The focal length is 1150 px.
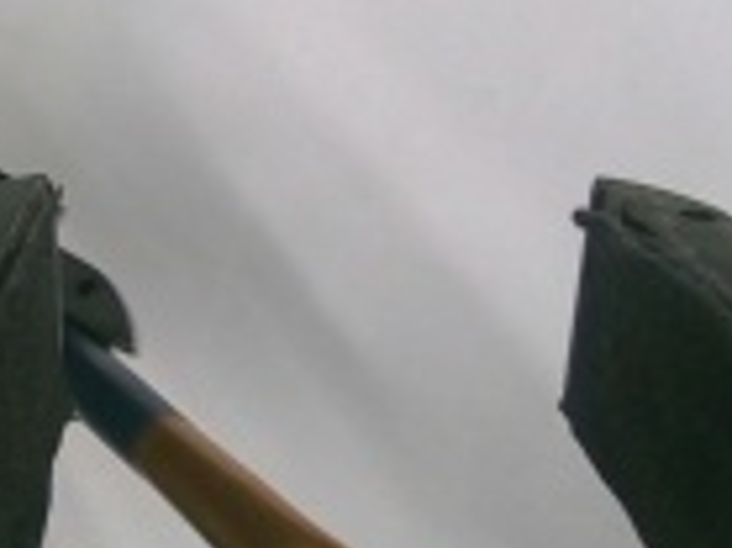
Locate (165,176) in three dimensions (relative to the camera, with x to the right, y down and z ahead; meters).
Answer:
(-0.045, -0.022, 0.253)

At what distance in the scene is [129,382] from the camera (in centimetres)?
15.2

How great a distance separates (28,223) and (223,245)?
0.148 metres

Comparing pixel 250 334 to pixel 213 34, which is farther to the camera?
pixel 213 34

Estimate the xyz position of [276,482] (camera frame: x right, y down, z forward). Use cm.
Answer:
(-1.8, 4.0, 21.9)

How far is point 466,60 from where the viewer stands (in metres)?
0.251

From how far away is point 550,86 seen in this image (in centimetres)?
24.5

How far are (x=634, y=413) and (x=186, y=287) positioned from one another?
0.510 feet

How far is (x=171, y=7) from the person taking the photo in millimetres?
273

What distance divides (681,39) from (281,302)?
0.325 ft

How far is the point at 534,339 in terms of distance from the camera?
222 millimetres

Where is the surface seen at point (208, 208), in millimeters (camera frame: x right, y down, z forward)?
(-35, -14, 247)

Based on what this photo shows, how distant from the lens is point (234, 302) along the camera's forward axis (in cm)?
23.6

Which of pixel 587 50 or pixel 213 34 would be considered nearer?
pixel 587 50

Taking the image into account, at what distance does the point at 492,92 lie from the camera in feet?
0.809

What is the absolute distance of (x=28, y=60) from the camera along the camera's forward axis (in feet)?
0.900

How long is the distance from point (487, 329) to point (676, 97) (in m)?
0.062

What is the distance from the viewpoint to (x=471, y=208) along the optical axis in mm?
236

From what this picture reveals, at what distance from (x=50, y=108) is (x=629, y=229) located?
0.198 meters

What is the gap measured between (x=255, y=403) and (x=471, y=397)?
0.042 metres
